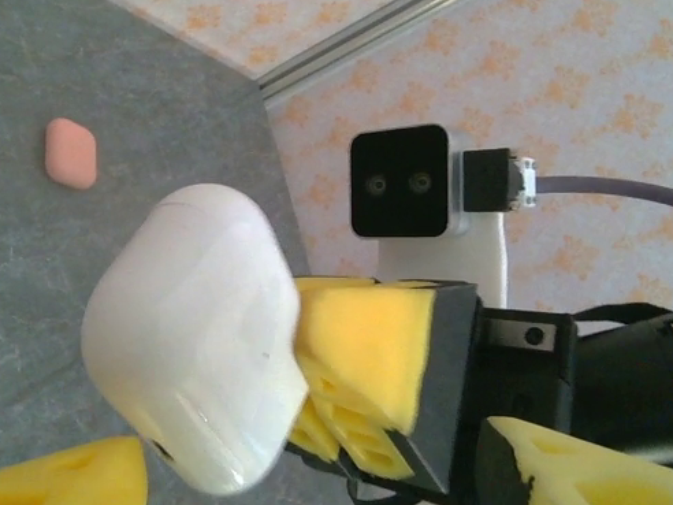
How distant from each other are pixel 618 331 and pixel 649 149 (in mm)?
537

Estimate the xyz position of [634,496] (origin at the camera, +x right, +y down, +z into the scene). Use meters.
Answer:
(0.039, 0.032, 0.074)

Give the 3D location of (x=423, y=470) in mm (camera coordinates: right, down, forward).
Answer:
(21, 54, 135)

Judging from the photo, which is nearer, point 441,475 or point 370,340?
point 370,340

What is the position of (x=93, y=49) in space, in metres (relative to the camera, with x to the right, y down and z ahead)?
(-0.249, -0.207, 0.531)

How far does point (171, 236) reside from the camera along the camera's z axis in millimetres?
87

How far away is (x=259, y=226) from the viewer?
9.8 centimetres

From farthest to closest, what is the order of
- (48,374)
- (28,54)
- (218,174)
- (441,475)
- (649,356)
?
(218,174), (28,54), (48,374), (649,356), (441,475)

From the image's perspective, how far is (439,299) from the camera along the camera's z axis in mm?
135

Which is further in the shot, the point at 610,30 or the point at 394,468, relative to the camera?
the point at 610,30

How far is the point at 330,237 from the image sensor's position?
0.85 metres

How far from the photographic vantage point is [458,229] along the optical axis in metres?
0.20

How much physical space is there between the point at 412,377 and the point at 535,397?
5.9cm

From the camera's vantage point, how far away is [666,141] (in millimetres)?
667

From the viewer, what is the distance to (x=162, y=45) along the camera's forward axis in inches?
25.32

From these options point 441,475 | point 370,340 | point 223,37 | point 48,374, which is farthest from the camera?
point 223,37

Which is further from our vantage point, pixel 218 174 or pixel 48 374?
pixel 218 174

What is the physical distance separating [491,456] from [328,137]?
79.3 cm

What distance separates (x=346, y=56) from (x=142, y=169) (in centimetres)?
41.8

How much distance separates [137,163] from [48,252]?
0.16 m

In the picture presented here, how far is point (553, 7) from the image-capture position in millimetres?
721

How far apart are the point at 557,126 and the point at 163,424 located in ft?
2.40

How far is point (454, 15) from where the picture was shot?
2.541ft
